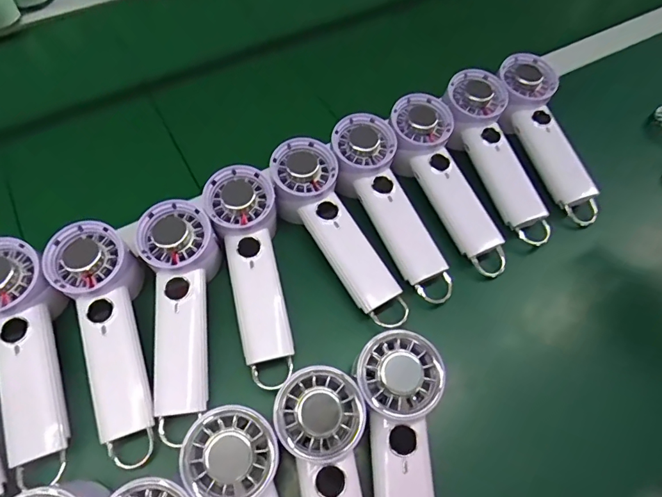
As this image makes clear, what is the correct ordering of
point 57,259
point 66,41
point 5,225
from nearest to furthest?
1. point 57,259
2. point 66,41
3. point 5,225

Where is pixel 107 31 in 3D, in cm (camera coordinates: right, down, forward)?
(-33.4, -32.5, 65.6)

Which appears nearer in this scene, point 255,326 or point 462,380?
point 255,326

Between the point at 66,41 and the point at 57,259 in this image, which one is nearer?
the point at 57,259

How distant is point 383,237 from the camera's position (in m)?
0.423

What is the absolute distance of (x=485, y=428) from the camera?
39.3 centimetres

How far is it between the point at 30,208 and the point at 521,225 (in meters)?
0.722

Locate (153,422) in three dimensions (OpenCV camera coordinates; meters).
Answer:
(-0.136, 0.133, 0.331)

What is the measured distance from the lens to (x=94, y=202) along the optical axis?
716mm

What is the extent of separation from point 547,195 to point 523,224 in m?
0.041

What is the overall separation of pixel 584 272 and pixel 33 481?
533mm

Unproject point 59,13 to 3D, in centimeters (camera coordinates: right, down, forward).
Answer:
(-38.6, -33.3, 62.1)

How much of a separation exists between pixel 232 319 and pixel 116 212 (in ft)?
1.503

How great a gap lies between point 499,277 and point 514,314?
1.55 inches

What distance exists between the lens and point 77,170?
0.695m

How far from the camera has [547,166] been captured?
465mm

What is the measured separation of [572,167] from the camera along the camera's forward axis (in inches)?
17.93

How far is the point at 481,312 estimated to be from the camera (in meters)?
0.430

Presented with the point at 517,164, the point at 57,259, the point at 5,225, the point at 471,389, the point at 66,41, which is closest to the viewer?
the point at 57,259

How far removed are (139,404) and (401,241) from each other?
0.263 metres

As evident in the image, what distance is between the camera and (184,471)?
27.4cm

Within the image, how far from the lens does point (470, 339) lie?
41.9 centimetres

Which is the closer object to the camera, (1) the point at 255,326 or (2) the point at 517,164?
(1) the point at 255,326
